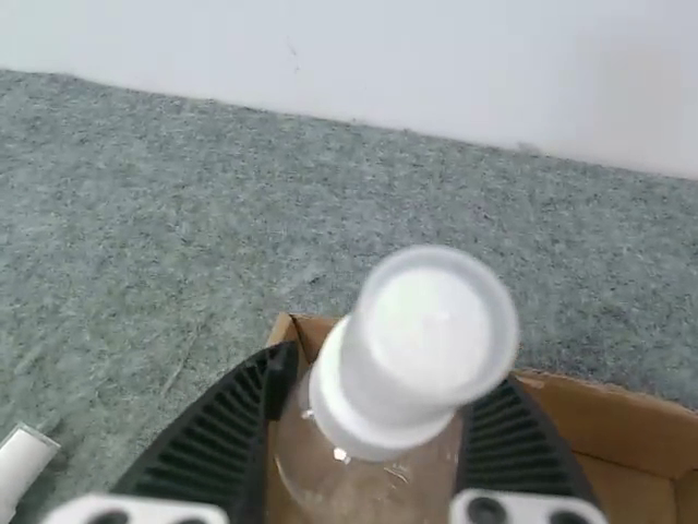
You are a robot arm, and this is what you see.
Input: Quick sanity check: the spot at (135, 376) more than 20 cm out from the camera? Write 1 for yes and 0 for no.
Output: 1
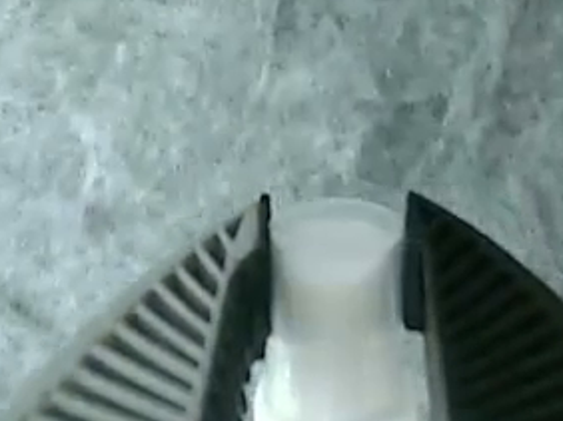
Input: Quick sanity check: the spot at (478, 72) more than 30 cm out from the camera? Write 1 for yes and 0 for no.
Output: 0
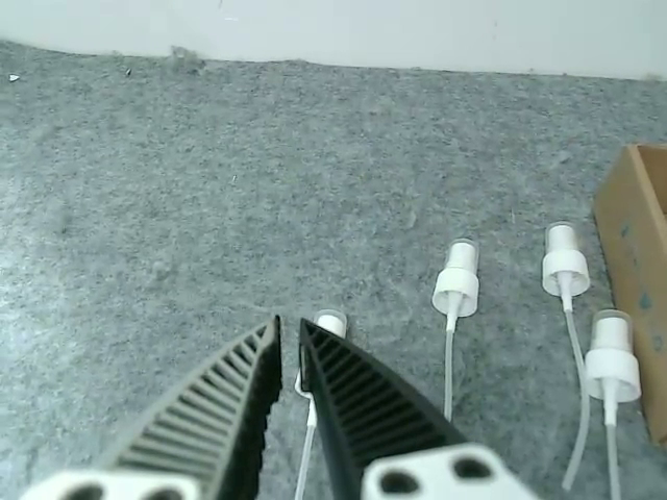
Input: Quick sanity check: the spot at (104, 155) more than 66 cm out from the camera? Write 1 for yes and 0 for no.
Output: 0
